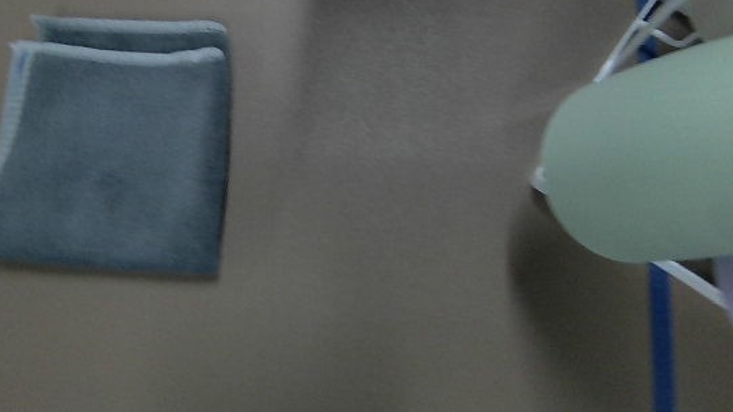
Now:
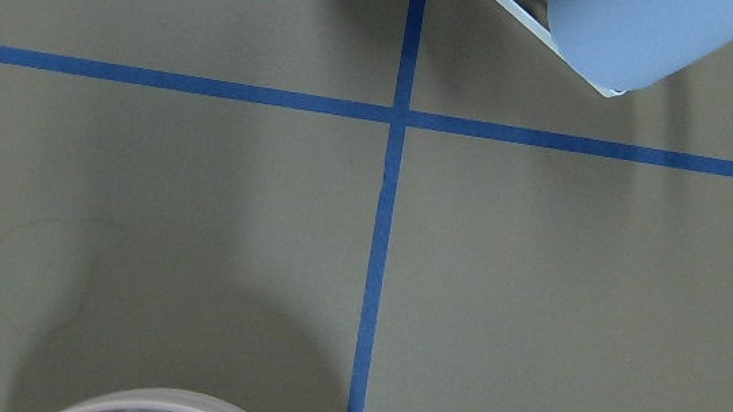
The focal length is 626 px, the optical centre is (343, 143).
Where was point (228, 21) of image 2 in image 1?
[420, 400]
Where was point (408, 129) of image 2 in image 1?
out of view
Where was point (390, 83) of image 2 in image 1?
out of view
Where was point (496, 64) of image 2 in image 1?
out of view
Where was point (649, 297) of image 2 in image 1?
out of view
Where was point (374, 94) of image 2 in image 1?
out of view
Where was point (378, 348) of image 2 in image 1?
out of view
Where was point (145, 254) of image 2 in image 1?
out of view
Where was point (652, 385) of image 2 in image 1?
out of view
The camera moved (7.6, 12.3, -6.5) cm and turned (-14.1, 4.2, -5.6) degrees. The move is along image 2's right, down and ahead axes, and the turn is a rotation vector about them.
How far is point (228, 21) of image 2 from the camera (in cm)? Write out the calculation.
Match in image 1: (420, 400)
Lens distortion: small
With the camera's turn undone = (420, 400) rotated by (14.1, -4.2, 5.6) degrees = (354, 236)
Parallax in y = 236 − 21 = 215 px
Pixels from centre = 236 − 143 = 93 px
Depth = (focal length × move down − pixels from centre × move ahead) / parallax = (626 × 12.3 − 93 × (-6.5)) / 215 = (7699.8 − (-604.5)) / 215 = 8304.3 / 215 = 38.6 cm
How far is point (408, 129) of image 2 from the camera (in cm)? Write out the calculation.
Match in image 1: out of view, so can't triangulate
Depth ≈ 38.8 cm
